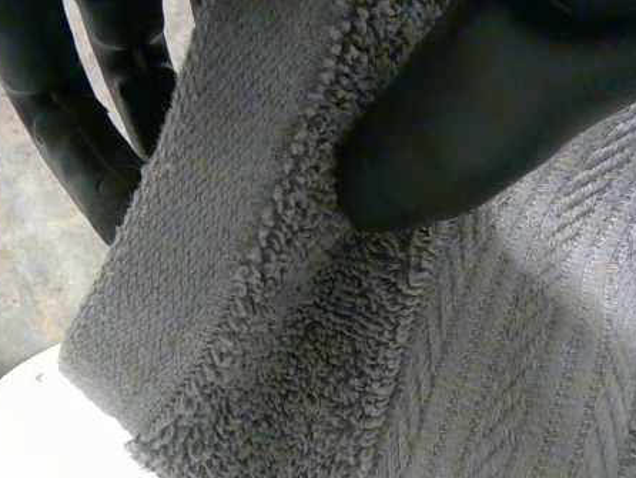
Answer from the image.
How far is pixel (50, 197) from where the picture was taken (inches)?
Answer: I'd estimate 23.8 in.
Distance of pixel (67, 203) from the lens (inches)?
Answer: It's 24.0 in away.
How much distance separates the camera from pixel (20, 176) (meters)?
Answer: I'd estimate 0.592 m.
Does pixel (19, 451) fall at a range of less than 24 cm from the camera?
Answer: No.
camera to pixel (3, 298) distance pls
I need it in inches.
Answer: Around 24.2 in.
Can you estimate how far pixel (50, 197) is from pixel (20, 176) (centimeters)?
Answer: The distance is about 3.7 cm.
